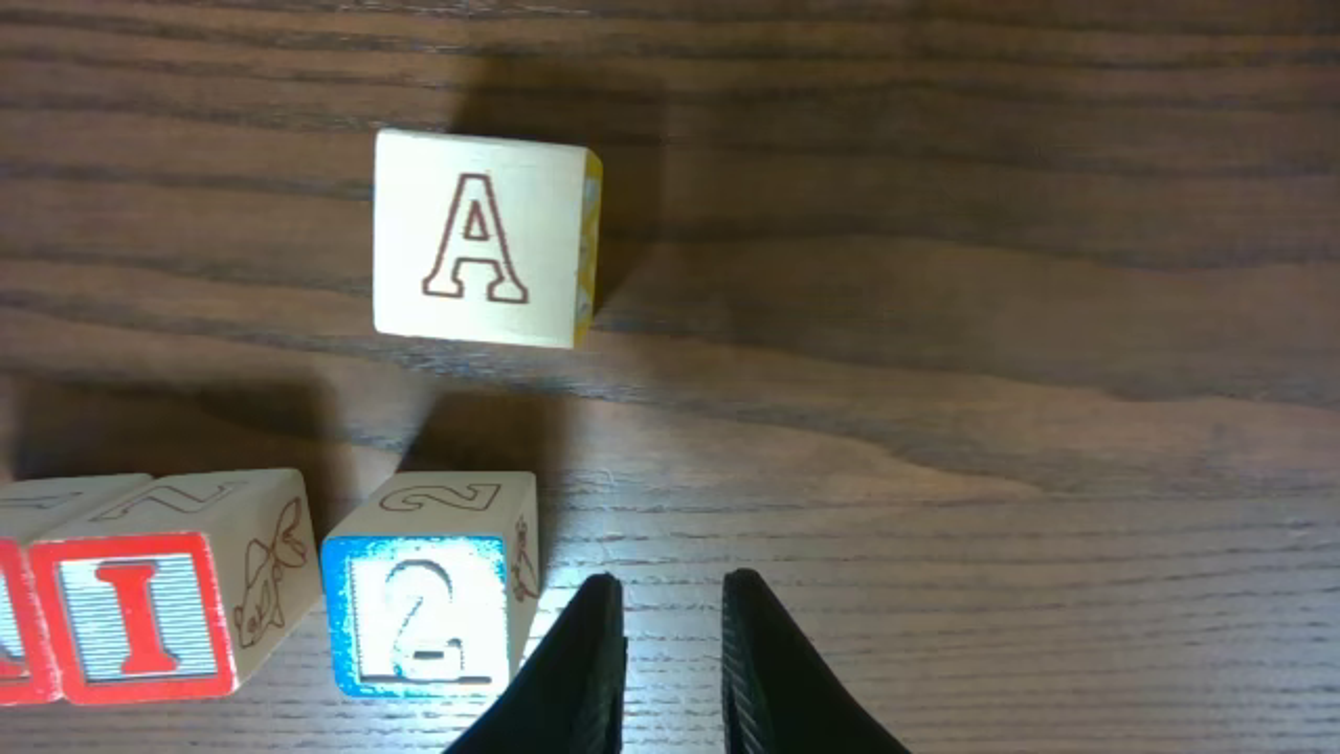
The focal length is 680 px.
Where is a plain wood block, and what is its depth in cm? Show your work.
Location: (486, 220)
Opposite edges: (476, 341), (492, 138)
Size in the image = √((492 - 476)² + (341 - 138)²) = 204 px
Real size ≈ 2.9 cm
Distance = focal length × real size / size in the image = 680 × 2.9 / 204 = 9.7 cm
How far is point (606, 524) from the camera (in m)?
0.139
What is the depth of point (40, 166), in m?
0.124
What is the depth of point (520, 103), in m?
0.123
